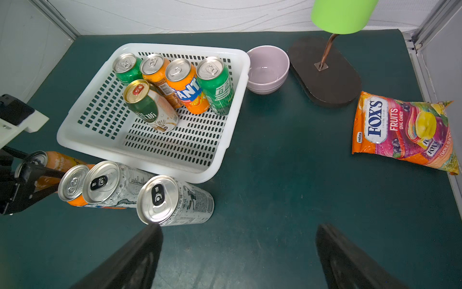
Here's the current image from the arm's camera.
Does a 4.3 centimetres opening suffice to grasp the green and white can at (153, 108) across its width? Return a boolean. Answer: False
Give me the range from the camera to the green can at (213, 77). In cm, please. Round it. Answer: Approx. 30 centimetres.
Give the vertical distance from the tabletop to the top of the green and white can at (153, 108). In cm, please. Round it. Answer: Approx. 12 centimetres.
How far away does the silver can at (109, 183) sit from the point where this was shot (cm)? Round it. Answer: Approx. 22 centimetres.
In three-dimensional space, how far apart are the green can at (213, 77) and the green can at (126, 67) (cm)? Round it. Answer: Approx. 21 centimetres.
